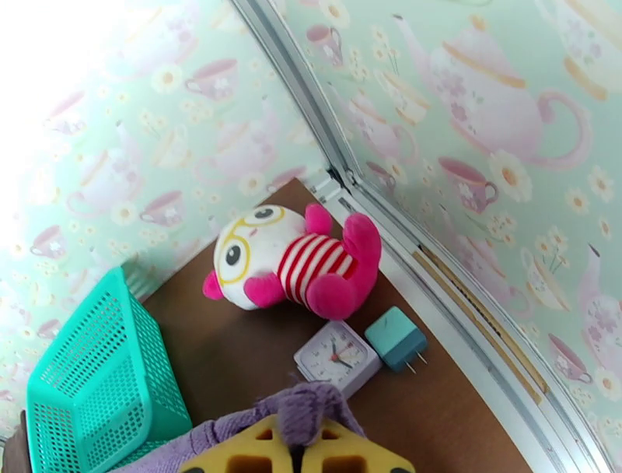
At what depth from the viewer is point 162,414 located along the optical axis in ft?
0.900

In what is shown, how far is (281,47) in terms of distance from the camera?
314 mm

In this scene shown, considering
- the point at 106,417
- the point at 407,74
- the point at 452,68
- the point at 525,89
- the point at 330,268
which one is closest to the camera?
the point at 525,89

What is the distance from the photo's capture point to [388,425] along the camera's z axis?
0.849ft

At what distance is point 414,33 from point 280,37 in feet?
0.674

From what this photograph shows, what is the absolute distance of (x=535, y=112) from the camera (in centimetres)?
12.1

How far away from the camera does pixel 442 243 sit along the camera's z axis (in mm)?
364

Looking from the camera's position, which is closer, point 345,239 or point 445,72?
point 445,72

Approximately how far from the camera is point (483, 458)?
204 millimetres

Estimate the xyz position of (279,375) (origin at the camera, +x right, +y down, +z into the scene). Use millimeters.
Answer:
(-28, 122, 331)

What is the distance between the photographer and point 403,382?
27.5cm

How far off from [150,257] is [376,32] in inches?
16.72

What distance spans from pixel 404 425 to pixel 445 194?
0.214 m

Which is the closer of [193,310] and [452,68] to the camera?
[452,68]

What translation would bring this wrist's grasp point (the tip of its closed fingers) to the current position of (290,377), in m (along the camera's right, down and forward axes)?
(-0.018, 0.073, 0.234)

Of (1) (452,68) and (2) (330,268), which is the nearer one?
(1) (452,68)

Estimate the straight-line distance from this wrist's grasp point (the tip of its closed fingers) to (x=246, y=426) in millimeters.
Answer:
21

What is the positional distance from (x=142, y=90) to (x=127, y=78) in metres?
0.027

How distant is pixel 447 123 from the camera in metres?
0.204

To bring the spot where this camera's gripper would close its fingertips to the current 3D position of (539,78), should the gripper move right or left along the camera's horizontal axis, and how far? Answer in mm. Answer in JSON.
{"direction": "right", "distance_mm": 106}

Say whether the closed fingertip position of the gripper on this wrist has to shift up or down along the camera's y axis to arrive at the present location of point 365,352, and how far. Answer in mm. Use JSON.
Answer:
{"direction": "down", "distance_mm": 33}

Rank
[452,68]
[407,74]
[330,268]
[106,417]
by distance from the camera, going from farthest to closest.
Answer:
1. [106,417]
2. [330,268]
3. [407,74]
4. [452,68]

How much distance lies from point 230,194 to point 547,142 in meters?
0.406

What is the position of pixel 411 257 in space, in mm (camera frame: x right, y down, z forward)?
(120, -1, 358)

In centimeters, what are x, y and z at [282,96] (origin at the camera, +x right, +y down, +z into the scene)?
(-3.0, -21.3, 39.1)

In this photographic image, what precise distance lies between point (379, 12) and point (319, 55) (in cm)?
14.1

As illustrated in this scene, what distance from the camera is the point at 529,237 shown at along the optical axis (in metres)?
0.196
